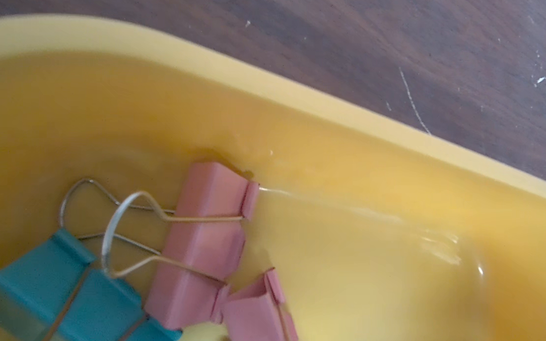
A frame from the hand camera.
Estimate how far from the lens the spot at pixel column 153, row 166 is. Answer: 12.4 cm
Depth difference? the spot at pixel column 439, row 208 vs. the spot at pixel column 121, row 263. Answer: 3.0 cm
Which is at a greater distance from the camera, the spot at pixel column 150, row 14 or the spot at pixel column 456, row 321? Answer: the spot at pixel column 456, row 321
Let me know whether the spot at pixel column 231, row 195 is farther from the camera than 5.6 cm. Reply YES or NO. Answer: YES
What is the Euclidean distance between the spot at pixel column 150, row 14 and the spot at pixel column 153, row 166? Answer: 5.2 cm
